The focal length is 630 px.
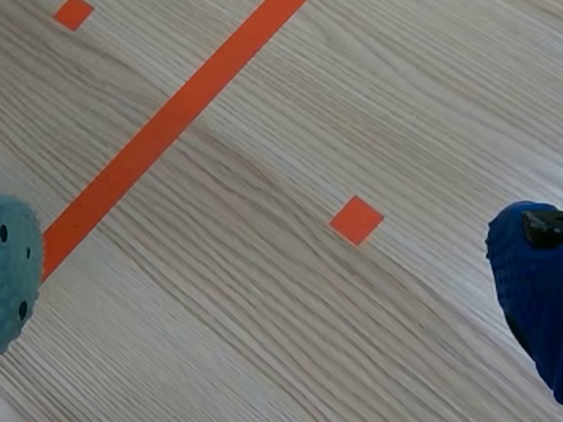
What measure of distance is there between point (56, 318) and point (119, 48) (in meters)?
0.159

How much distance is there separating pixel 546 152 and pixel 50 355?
0.269m

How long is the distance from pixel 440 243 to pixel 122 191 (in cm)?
16.9

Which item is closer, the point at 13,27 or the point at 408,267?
the point at 408,267

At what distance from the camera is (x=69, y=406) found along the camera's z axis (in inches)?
12.10

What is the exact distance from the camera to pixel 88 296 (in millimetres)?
325

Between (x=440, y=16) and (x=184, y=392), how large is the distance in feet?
0.792

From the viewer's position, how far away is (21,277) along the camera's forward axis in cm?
11.5

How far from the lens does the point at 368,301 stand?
300 mm

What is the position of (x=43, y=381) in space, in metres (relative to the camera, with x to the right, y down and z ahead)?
(-0.116, 0.083, 0.314)

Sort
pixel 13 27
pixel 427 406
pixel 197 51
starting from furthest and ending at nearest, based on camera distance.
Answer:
pixel 13 27 → pixel 197 51 → pixel 427 406

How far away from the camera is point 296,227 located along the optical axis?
31.8 centimetres

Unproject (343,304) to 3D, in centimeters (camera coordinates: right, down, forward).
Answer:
(3.0, 4.5, 30.1)

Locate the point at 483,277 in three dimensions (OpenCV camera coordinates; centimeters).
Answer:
(9.7, 3.2, 29.4)

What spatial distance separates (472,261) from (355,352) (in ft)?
0.234

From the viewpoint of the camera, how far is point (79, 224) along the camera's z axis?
33.9 centimetres

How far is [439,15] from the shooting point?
34.6 centimetres

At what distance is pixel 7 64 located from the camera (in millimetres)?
382

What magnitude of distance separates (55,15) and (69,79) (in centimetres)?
4.9

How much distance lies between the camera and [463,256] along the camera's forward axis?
299 mm

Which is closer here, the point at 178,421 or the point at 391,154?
the point at 178,421

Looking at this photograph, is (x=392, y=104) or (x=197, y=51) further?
(x=197, y=51)

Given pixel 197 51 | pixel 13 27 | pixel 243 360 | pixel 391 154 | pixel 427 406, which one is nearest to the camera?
pixel 427 406
